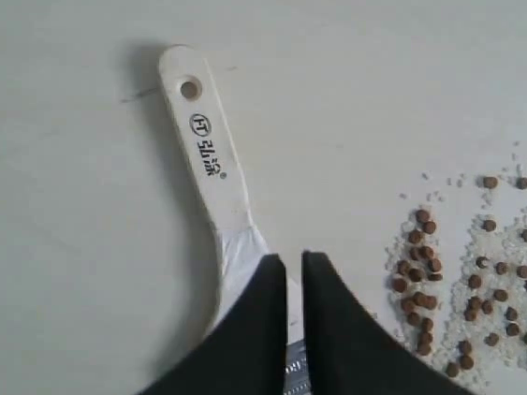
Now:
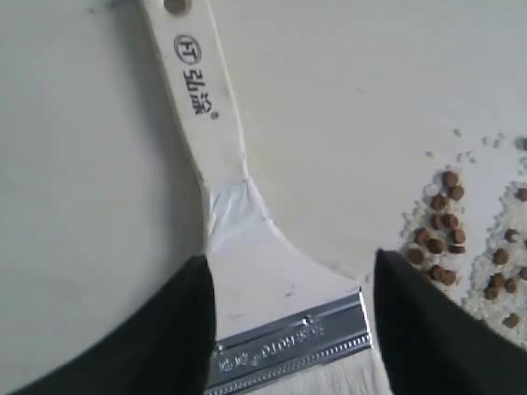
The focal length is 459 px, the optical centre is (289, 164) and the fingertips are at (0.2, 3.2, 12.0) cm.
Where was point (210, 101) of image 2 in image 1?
[219, 164]
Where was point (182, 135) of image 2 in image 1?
[197, 193]
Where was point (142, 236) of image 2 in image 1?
[168, 280]
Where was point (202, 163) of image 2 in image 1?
[214, 214]
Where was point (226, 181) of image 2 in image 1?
[235, 229]
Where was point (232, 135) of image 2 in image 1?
[238, 190]
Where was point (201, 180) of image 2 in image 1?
[214, 229]
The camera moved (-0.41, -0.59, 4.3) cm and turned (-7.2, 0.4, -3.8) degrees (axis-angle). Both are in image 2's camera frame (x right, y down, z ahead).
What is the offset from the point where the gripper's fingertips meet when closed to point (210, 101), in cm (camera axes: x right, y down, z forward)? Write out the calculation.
In image 1: (219, 164)
Lens distortion: small
Without the rotation = (219, 164) rotated by (7.2, -0.4, 3.8) degrees = (217, 101)
Parallax in x = 217 − 210 = 7 px, too small to triangulate
Estimated depth ≈ 18.5 cm
Right of the camera = (x − centre x) × depth / focal length = (210 − 289) × 18.5 / 459 = -3.2 cm
Down from the camera = (y − centre y) × depth / focal length = (101 − 164) × 18.5 / 459 = -2.5 cm
Offset = (right, down, depth) − fingertips = (-3.2, -2.5, 18.5) − (0.2, 3.2, 12.0) = (-3.4, -5.7, 6.5) cm
Between the fingers? no
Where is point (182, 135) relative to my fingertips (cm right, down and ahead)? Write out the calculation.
In image 1: (197, 193)
Lens distortion: small
Without the rotation = (197, 193) rotated by (7.2, -0.4, 3.8) degrees = (194, 129)
Parallax in x = 194 − 182 = 12 px
Pixels from centre = 194 − 289 = -95 px
Depth = (focal length × move right − pixels from centre × move ahead) / parallax = (459 × (-0.41) − (-95) × 4.3) / 12 = (-188.19 − (-408.5)) / 12 = 220.31 / 12 = 18.4 cm
Right of the camera = (x − centre x) × depth / focal length = (182 − 289) × 18.4 / 459 = -4.3 cm
Down from the camera = (y − centre y) × depth / focal length = (135 − 164) × 18.4 / 459 = -1.2 cm
Offset = (right, down, depth) − fingertips = (-4.3, -1.2, 18.4) − (0.2, 3.2, 12.0) = (-4.5, -4.4, 6.4) cm
Between the fingers? no
